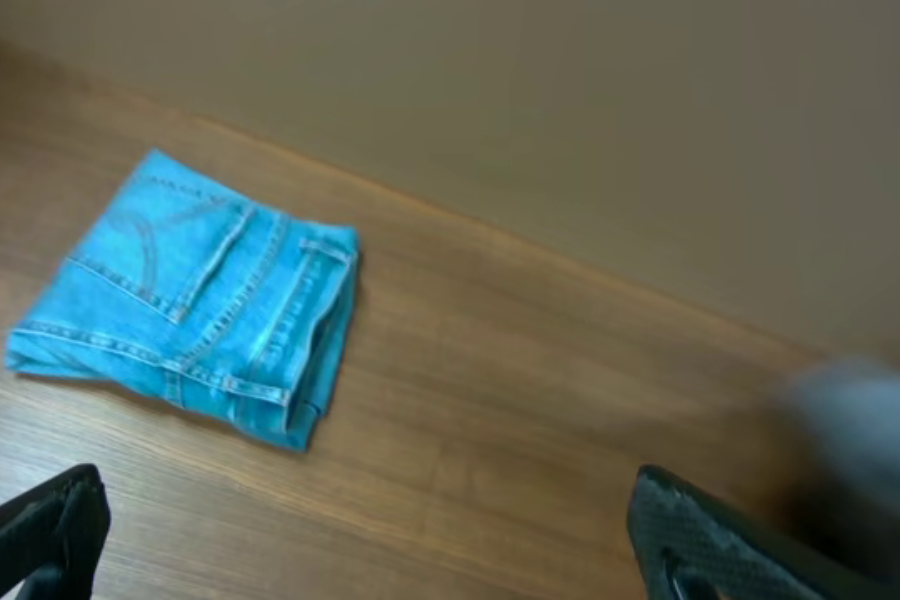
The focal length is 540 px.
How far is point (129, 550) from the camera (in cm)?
38.5
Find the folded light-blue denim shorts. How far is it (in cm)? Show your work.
Pixel: (199, 300)
Opposite edges: (69, 256), (345, 334)
Size in the image = √((345 - 69)² + (334 - 256)²) = 287 px
Physical size ≈ 24.5 cm
Distance = focal length · physical size / size in the image = 540 · 24.5 / 287 = 46.1 cm
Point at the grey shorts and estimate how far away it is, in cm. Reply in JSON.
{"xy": [839, 450], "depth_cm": 59.2}
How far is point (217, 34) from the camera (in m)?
0.530
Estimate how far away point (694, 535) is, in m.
0.077
